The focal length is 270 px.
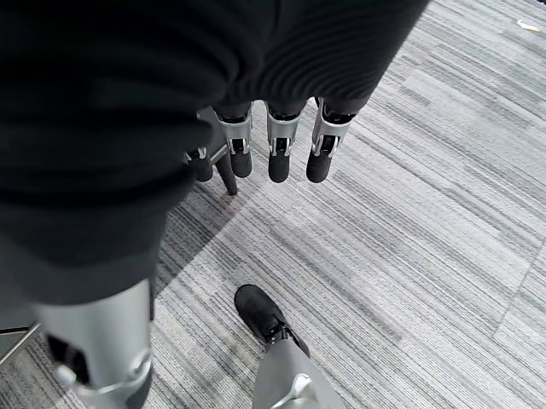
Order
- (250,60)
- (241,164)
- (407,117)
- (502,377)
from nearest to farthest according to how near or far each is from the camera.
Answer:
1. (250,60)
2. (241,164)
3. (502,377)
4. (407,117)

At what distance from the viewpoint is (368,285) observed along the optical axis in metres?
0.537

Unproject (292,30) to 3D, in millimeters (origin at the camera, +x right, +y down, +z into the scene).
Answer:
(7, -42, 60)

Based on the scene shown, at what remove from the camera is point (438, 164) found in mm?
616

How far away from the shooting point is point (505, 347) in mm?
494

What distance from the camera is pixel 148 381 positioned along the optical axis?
0.101m

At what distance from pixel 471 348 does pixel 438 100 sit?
0.564 meters

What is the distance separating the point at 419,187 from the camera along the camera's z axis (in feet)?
1.966

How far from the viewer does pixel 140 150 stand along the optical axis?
0.052 metres

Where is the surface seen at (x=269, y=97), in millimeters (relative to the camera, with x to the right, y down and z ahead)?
(3, -38, 84)

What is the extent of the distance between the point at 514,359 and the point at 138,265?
0.696 metres

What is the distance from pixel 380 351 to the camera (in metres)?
0.500

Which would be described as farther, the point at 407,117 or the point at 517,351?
the point at 407,117

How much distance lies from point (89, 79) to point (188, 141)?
22 millimetres

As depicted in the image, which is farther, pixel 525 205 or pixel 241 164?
pixel 525 205

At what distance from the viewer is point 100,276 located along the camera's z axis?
0.061 meters

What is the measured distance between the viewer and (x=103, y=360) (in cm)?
7.4

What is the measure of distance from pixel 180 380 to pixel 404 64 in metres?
0.912

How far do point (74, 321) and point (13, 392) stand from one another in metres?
0.675

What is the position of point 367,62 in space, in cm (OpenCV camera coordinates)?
(2.9, -4.2, 7.3)

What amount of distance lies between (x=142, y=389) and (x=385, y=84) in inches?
31.98

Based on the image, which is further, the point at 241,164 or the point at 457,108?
the point at 457,108

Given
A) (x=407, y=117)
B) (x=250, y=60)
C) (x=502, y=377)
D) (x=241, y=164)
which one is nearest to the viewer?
(x=250, y=60)
